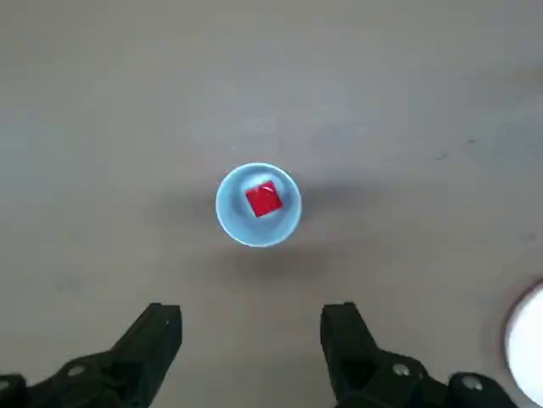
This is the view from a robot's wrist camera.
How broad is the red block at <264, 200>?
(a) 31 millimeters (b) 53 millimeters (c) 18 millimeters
(a)
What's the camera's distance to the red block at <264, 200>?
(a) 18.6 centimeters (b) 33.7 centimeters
(b)
